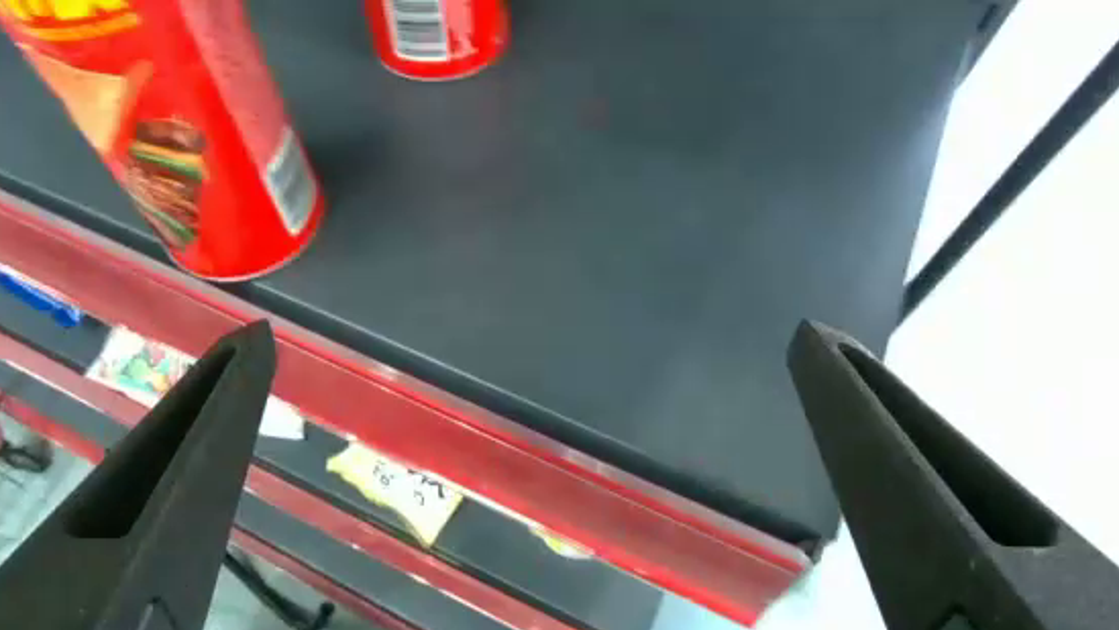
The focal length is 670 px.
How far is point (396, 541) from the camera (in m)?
0.619
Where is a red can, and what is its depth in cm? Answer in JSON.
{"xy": [149, 64], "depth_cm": 18.0}
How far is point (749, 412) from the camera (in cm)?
22.0
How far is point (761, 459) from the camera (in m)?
0.212
